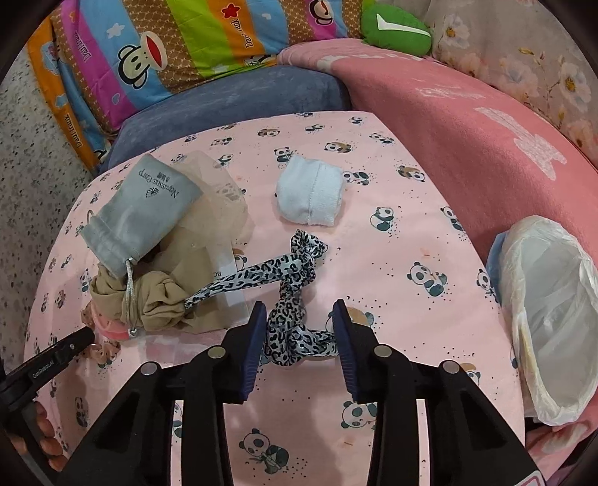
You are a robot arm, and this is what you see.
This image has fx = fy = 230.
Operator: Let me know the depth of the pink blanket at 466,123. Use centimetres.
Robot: 27.8 centimetres.
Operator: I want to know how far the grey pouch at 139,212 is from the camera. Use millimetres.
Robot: Maybe 143 millimetres.
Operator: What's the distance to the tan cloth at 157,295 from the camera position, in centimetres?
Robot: It's 12.6 centimetres away.
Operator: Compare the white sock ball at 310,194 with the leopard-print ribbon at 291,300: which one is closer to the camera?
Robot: The leopard-print ribbon is closer.
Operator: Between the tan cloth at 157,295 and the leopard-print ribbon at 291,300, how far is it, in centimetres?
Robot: The distance is about 8.7 centimetres.
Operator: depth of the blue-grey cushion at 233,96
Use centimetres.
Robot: The camera is 51.8 centimetres from the blue-grey cushion at 233,96.
